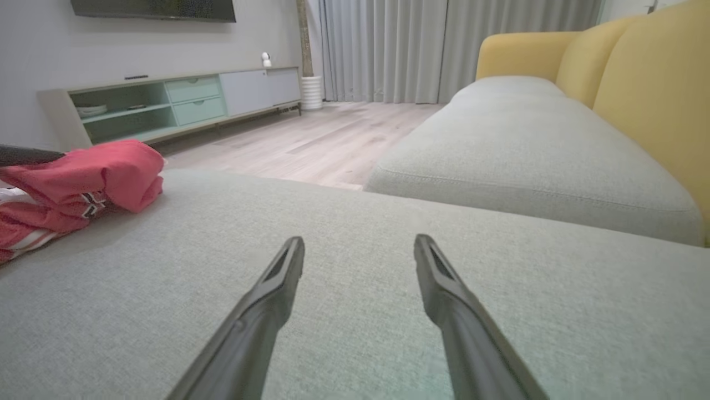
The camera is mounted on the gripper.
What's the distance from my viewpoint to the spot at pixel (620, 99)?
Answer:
85.4 centimetres
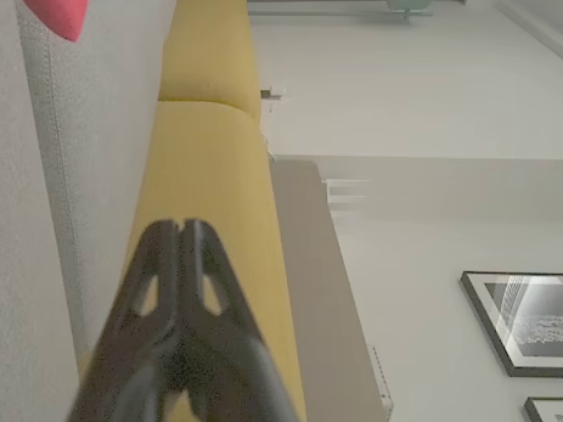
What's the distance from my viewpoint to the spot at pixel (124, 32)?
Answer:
89.9 centimetres
